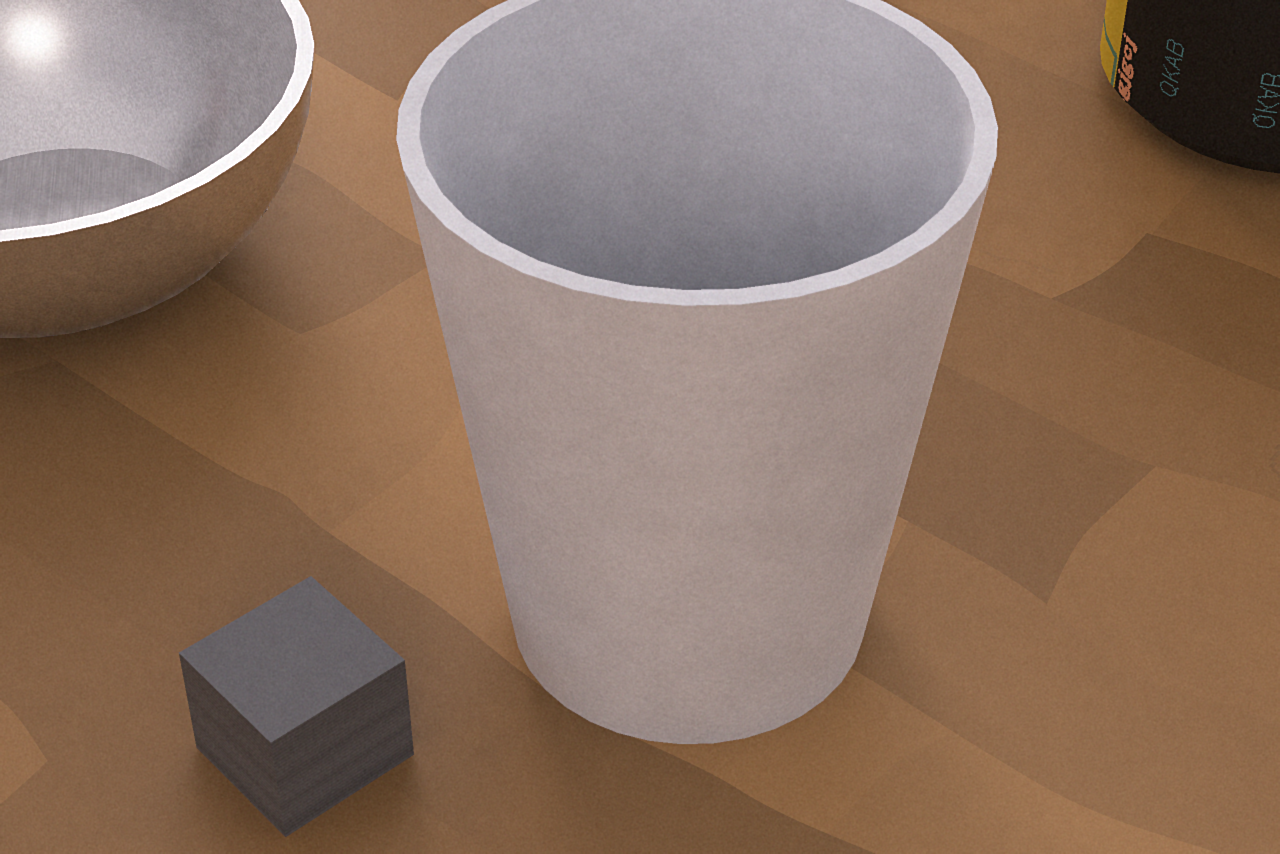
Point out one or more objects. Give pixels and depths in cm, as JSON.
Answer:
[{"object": "cup", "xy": [694, 415], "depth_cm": 30.5}]

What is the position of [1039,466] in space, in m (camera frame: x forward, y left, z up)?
(0.407, -0.067, -0.007)

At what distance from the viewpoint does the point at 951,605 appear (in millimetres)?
383

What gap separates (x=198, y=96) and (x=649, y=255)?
13.2 cm

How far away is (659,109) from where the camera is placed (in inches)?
14.15

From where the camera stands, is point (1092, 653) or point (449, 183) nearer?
point (449, 183)

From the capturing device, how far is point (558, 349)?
0.993 ft

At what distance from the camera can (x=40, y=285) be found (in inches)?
15.59

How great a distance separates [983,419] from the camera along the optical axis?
0.416 m

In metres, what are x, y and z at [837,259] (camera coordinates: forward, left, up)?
(0.364, -0.030, 0.025)

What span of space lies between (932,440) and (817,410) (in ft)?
0.349

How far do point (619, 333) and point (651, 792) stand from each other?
0.287 ft

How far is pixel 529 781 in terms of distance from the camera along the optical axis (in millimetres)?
356

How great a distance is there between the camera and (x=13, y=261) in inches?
15.36

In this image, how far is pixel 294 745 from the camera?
33.9 centimetres

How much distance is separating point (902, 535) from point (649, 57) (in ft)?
0.304

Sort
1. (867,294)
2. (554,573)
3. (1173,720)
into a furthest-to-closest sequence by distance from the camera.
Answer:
(1173,720)
(554,573)
(867,294)

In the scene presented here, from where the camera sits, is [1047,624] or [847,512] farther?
[1047,624]
